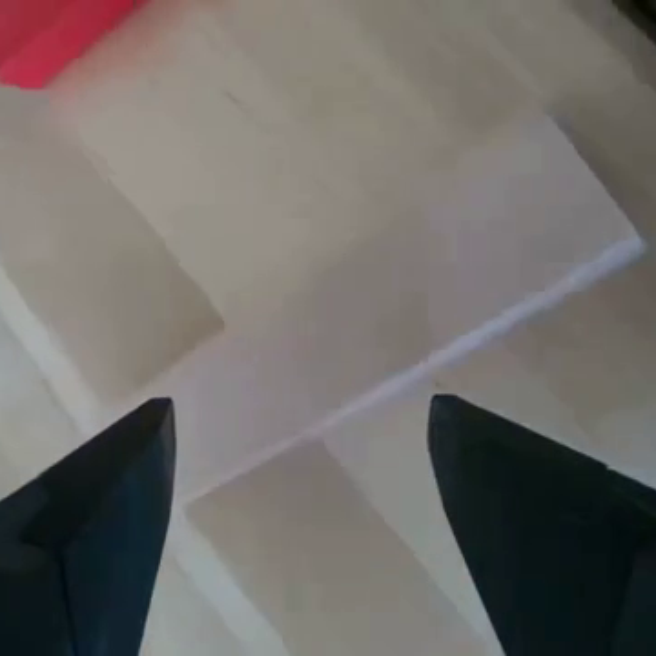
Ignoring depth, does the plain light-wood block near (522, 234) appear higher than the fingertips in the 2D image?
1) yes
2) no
1
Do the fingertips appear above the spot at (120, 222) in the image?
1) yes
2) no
2
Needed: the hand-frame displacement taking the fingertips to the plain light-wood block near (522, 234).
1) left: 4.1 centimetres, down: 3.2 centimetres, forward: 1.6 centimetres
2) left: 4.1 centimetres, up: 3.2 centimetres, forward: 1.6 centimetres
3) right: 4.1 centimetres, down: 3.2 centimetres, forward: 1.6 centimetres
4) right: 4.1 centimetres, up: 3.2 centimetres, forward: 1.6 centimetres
4
